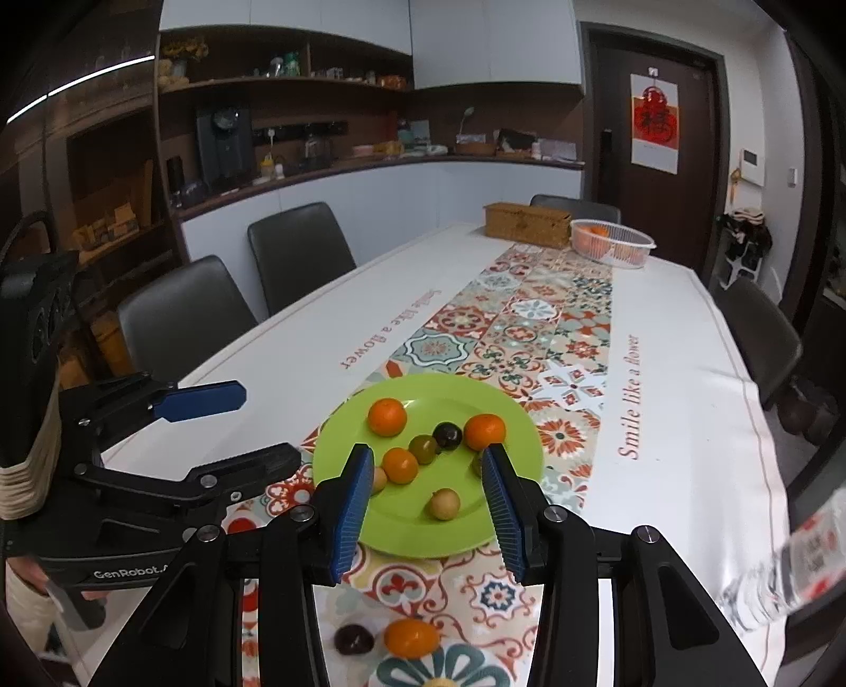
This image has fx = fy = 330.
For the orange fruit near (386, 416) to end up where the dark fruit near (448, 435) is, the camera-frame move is 60 mm right, 16 mm down and 14 mm back.
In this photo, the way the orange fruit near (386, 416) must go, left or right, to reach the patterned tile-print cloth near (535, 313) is right.
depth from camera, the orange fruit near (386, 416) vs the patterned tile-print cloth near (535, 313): closer
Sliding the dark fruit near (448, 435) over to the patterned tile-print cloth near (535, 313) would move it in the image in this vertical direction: up.
